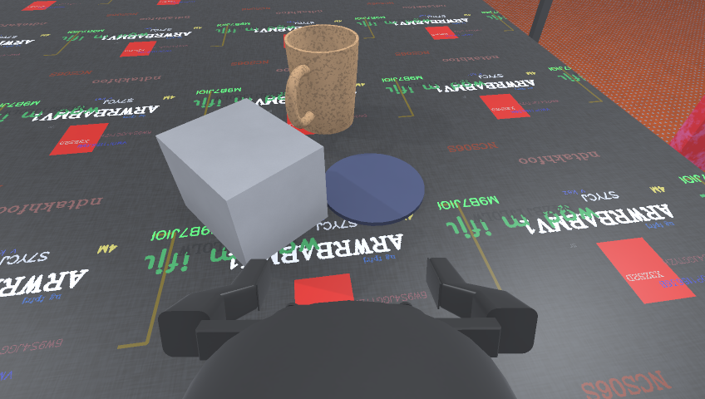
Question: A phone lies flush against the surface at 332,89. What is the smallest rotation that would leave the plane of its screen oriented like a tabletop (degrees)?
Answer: approximately 87°

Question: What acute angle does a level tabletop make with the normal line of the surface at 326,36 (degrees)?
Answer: approximately 2°

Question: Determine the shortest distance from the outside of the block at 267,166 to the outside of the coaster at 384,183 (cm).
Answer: approximately 0.6 centimetres

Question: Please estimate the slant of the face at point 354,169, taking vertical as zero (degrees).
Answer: approximately 90°

